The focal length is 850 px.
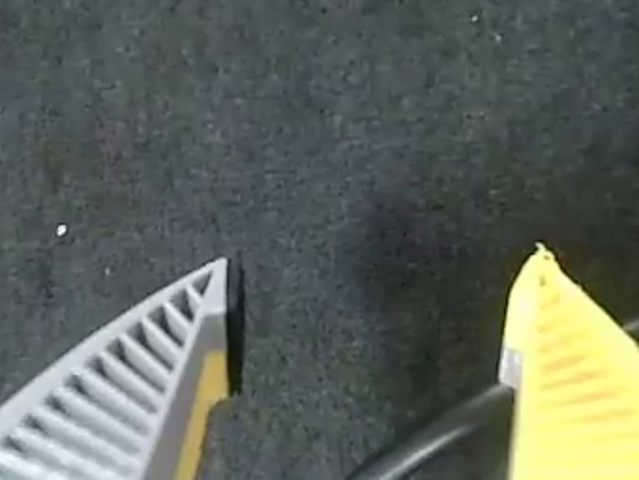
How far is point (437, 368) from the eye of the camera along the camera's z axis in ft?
0.459

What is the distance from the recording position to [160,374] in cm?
10.3

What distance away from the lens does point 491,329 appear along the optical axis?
137mm

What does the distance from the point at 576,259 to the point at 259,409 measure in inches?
2.29

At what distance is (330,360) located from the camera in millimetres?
146

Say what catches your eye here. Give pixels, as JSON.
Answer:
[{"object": "black cord", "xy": [430, 447]}]

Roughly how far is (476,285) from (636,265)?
0.024 metres

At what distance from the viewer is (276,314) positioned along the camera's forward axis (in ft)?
0.488

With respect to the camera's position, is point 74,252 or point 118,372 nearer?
point 118,372

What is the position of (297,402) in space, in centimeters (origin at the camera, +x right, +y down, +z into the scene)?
(-0.4, 2.7, 14.8)

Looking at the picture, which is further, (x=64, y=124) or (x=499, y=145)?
(x=64, y=124)

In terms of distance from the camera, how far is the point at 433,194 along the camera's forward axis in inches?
5.51

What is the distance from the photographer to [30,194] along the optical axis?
0.543 feet

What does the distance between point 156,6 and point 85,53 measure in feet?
0.057

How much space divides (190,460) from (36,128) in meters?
0.088

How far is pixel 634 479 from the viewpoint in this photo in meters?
0.088

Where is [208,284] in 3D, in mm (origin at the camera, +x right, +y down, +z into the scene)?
(-15, 6, 119)

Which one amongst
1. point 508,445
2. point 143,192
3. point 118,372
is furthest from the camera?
point 143,192
